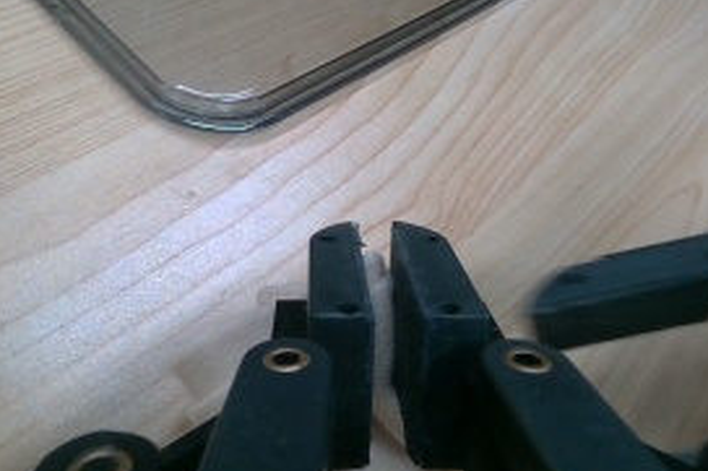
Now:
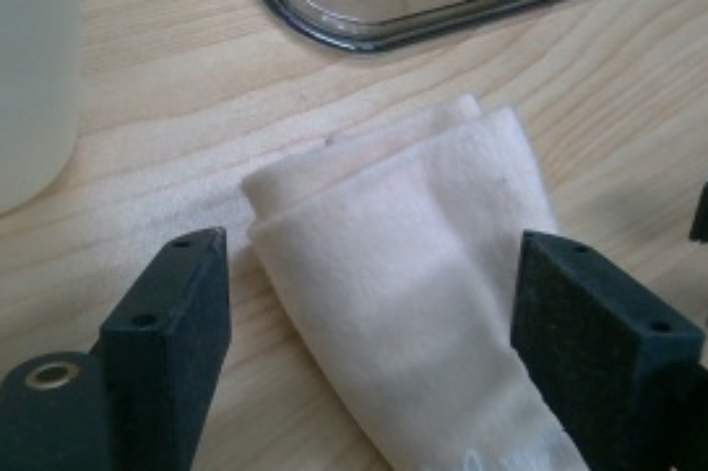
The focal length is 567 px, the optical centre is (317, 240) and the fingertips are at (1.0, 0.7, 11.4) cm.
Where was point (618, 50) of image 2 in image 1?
[512, 69]
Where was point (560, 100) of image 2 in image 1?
[464, 133]
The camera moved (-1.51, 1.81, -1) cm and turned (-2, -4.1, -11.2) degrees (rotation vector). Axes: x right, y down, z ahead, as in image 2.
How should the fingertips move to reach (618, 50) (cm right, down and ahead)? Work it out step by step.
Match in image 1: (512, 69)
Lens distortion: small
With the camera's turn undone = (512, 69) rotated by (2, 4.1, 11.2) degrees = (594, 89)
Disparity in y = 89 - 50 = 39 px
Pixels from centre = 89 - 240 = -151 px
Depth = (focal length × move down - pixels from centre × move ahead) / disparity = (567 × 1.81 - (-151) × (-1)) / 39 = (1026.27 - 151) / 39 = 875.27 / 39 = 22.4 cm
Right of the camera = (x - centre x) × depth / focal length = (618 - 317) × 22.4 / 567 = 11.9 cm
Down from the camera = (y - centre y) × depth / focal length = (50 - 240) × 22.4 / 567 = -7.5 cm
From the fingertips = (right, down, depth) - fingertips = (11.9, -7.5, 22.4) - (1.0, 0.7, 11.4) = (10.9, -8.2, 11.0) cm
Between the fingers? no
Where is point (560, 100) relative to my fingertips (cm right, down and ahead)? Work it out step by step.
Match in image 1: (464, 133)
Lens distortion: small
With the camera's turn undone = (464, 133) rotated by (2, 4.1, 11.2) degrees = (530, 145)
Disparity in y = 145 - 100 = 45 px
Pixels from centre = 145 - 240 = -95 px
Depth = (focal length × move down - pixels from centre × move ahead) / disparity = (567 × 1.81 - (-95) × (-1)) / 45 = (1026.27 - 95) / 45 = 931.27 / 45 = 20.7 cm
Right of the camera = (x - centre x) × depth / focal length = (560 - 317) × 20.7 / 567 = 8.9 cm
Down from the camera = (y - centre y) × depth / focal length = (100 - 240) × 20.7 / 567 = -5.1 cm
From the fingertips = (right, down, depth) - fingertips = (8.9, -5.1, 20.7) - (1.0, 0.7, 11.4) = (7.9, -5.8, 9.3) cm
Between the fingers? no
